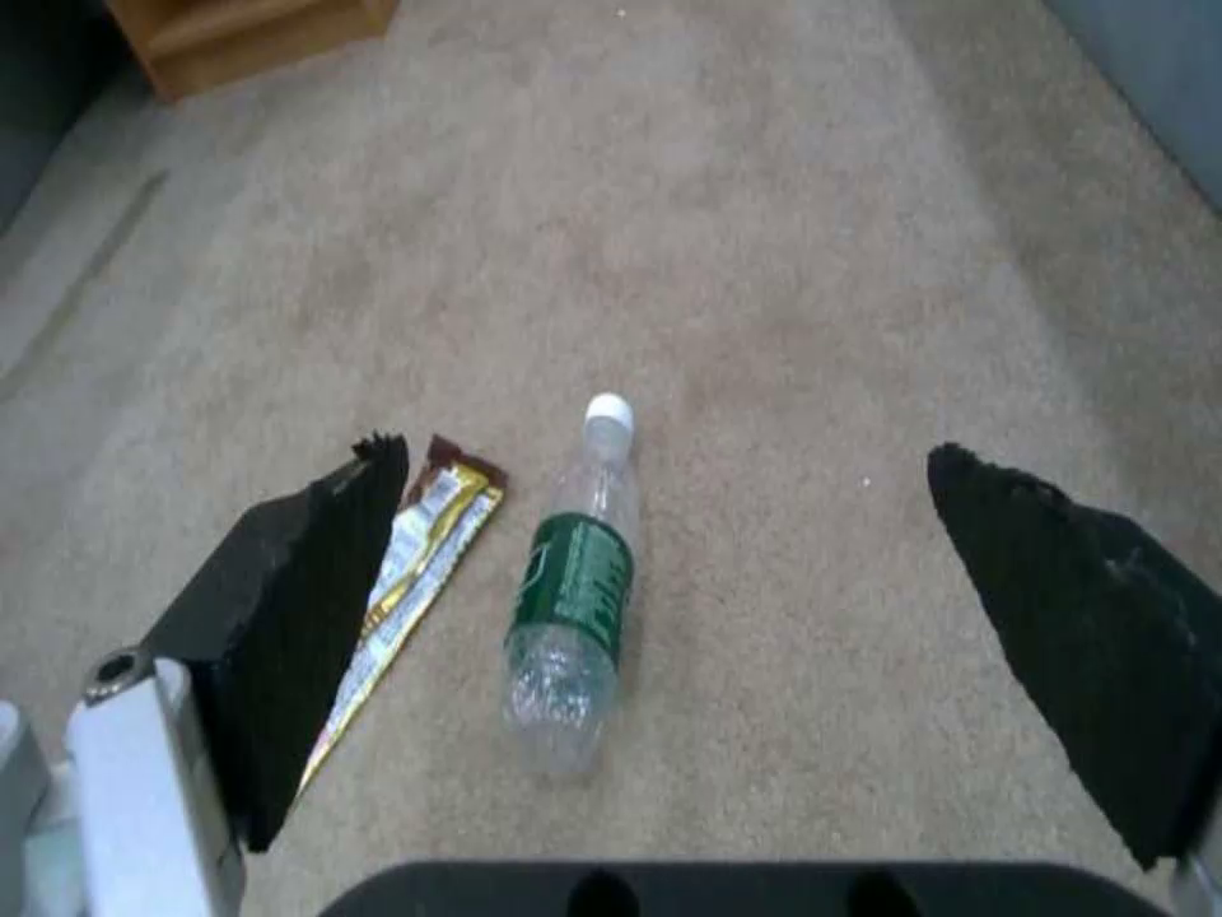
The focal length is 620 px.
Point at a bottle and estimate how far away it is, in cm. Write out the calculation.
Position in the image: (561, 645)
Opposite edges: (525, 576), (629, 591)
Apparent size = sqrt((629 - 525)^2 + (591 - 576)^2) = 105 px
Real size ≈ 5.4 cm
Distance from the camera = focal length * real size / apparent size = 620 * 5.4 / 105 = 31.9 cm
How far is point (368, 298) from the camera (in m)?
0.591
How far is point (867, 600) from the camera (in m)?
0.332
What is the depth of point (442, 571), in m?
0.400
